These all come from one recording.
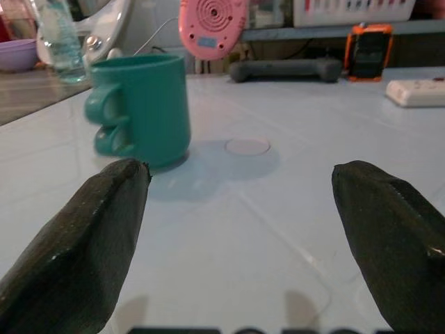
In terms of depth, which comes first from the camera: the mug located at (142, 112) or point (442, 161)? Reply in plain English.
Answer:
That would be the mug located at (142, 112).
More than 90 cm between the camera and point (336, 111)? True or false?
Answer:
false
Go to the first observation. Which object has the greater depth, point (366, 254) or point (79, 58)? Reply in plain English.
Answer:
I'd go with point (79, 58).
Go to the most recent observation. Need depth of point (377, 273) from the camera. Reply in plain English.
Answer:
It's 7.5 cm away.
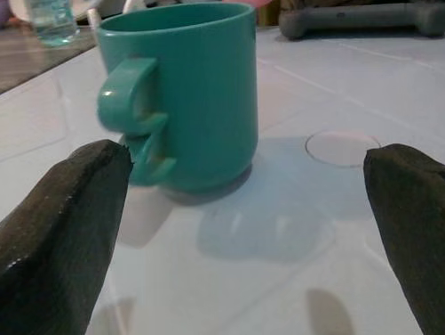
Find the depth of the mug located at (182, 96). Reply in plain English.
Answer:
Close to 15.1 cm.
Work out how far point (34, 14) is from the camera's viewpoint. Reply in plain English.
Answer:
About 53.8 cm.
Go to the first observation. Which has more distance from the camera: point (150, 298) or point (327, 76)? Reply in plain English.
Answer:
Point (327, 76) is farther.
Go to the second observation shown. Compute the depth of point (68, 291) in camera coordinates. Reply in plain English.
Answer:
Point (68, 291) sits about 6.6 cm away.
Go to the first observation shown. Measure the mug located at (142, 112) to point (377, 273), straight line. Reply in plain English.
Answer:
They're about 18.3 cm apart.
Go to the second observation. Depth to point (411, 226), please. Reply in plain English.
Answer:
The depth is 7.9 cm.
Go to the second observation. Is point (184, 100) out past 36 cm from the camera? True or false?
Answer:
false
